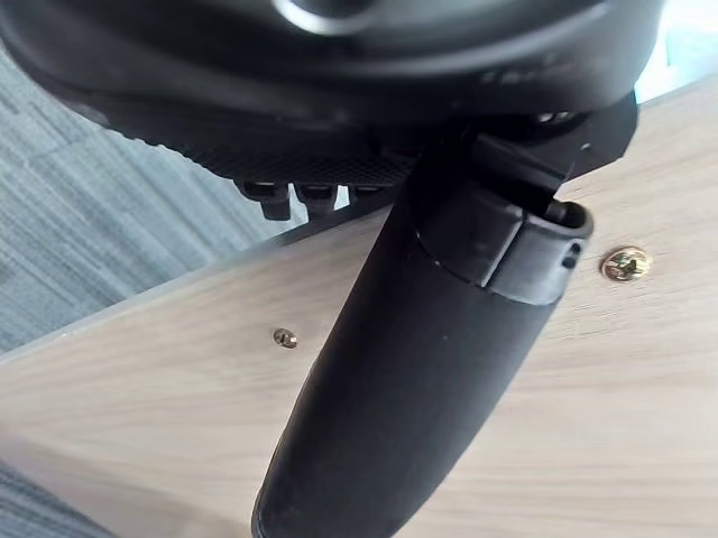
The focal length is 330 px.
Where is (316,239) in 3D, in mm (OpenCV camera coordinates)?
(-18, -15, 112)

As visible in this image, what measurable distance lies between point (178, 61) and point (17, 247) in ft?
2.50

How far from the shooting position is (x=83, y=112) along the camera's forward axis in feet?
0.22

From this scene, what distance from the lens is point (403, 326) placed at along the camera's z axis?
0.174ft

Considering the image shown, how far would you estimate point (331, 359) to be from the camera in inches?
2.42

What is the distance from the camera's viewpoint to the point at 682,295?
93mm

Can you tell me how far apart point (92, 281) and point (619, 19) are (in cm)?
80.8

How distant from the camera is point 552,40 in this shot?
4.1cm

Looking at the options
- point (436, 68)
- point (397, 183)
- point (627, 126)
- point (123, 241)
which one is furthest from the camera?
point (123, 241)

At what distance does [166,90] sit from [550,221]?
58mm

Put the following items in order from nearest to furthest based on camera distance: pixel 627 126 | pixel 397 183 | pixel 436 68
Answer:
pixel 436 68 → pixel 627 126 → pixel 397 183

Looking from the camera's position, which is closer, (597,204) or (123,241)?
(597,204)

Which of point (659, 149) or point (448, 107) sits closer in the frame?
point (448, 107)

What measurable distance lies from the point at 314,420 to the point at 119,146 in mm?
907

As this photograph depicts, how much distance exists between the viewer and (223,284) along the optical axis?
0.456ft

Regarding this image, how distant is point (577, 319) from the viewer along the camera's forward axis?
0.10 meters

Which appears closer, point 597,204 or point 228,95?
point 228,95

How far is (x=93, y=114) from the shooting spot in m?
0.06

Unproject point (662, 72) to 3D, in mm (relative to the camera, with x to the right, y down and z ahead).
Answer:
(56, -41, 64)

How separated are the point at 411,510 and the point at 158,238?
0.85 metres

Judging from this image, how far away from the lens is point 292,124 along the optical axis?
52mm

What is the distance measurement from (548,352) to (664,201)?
56 mm

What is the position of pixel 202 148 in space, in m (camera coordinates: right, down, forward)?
(-0.031, -0.025, 0.062)
